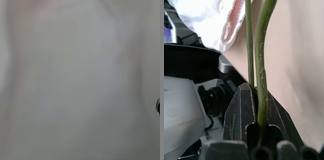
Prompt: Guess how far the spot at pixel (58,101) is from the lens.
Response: approx. 0.142 meters

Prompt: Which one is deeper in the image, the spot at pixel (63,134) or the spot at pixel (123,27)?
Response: the spot at pixel (123,27)

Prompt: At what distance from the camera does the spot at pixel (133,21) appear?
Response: approx. 0.158 meters

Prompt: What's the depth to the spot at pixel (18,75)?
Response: approx. 0.146 meters

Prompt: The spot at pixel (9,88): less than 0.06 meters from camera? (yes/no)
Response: no

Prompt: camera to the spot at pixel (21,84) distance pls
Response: approx. 0.144 meters

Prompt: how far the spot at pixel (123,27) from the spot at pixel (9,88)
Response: approx. 0.062 meters

